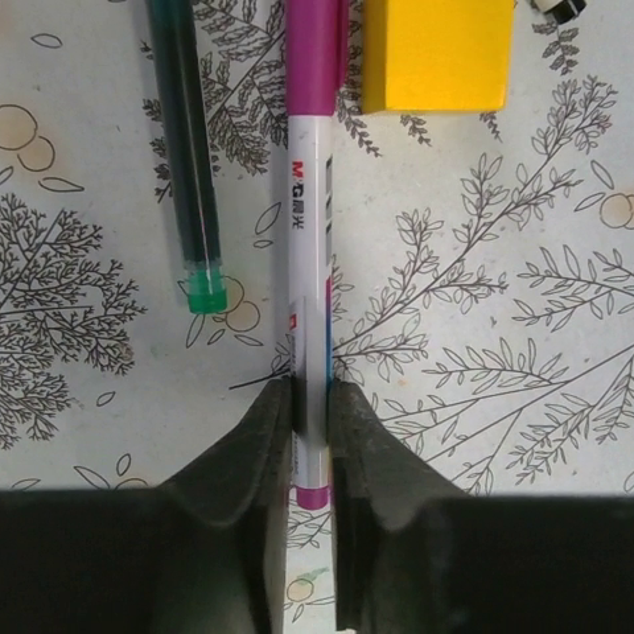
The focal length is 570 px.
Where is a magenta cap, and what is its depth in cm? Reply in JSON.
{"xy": [313, 36], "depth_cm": 11.9}
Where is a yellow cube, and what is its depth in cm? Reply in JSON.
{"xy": [433, 40], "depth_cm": 10.8}
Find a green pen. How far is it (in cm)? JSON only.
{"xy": [169, 32], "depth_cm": 11.8}
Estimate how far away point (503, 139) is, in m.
0.141
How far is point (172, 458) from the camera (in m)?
0.153
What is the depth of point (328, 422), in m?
0.145
